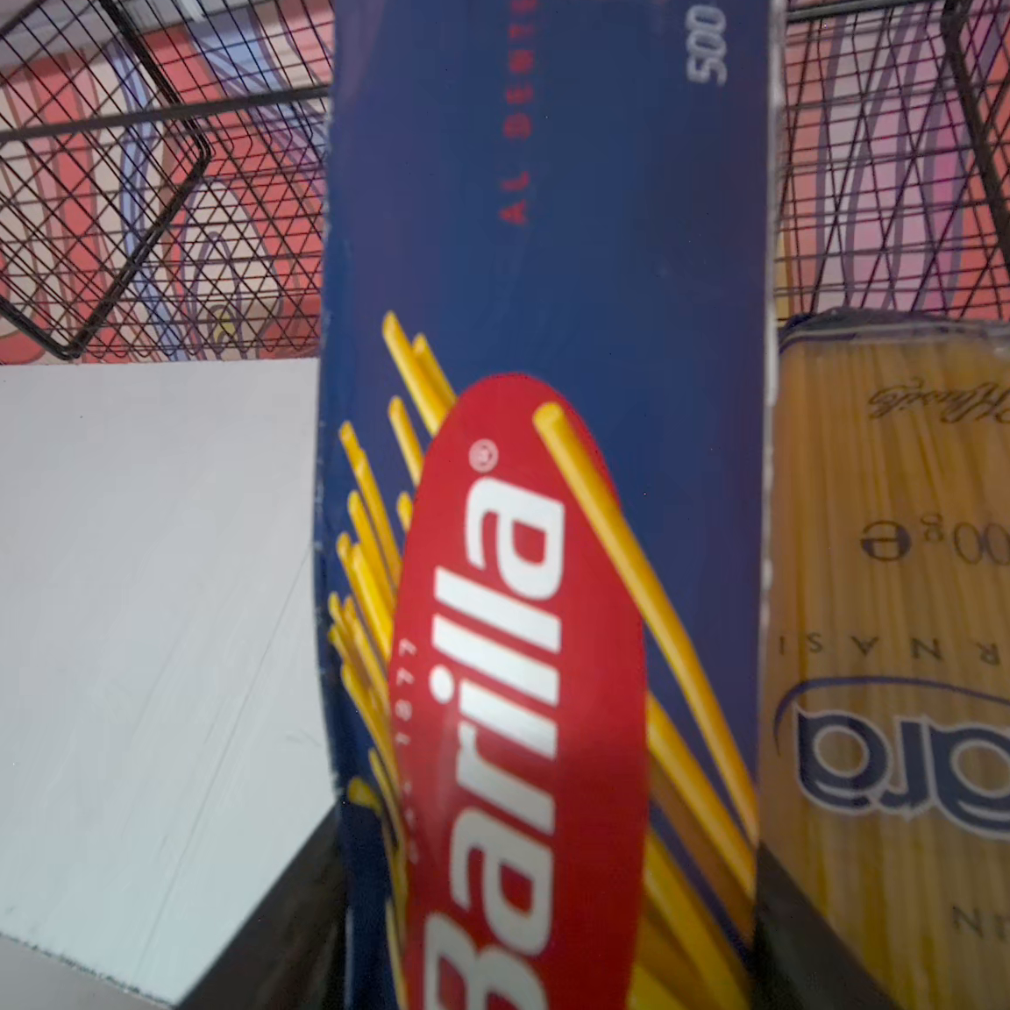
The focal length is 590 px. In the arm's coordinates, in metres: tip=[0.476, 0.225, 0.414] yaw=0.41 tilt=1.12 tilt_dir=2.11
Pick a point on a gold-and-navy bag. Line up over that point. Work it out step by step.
Gold-and-navy bag: at (987, 604)
Spot straight below the gripper: (566, 862)
Error right in the picture: about 0.092 m
Error up in the picture: about 0.035 m
Picture right, in the arm's axes = (cos(yaw), sin(yaw)) = (cos(0.41), sin(0.41)) = (0.917, 0.399)
Picture up, in the arm's axes = (-sin(yaw), cos(yaw)) = (-0.399, 0.917)
Move = error right * picture right + error up * picture up = 0.092 * (0.917, 0.399) + 0.035 * (-0.399, 0.917) = (0.070, 0.069) m
Target = tip + move = (0.476, 0.225) + (0.070, 0.069) = (0.546, 0.294) m
Length of the move = sqrt(0.070^2 + 0.069^2) = 0.098 m
Lined up before moving (within 0.02 m)? 0.098 >= 0.02, so no
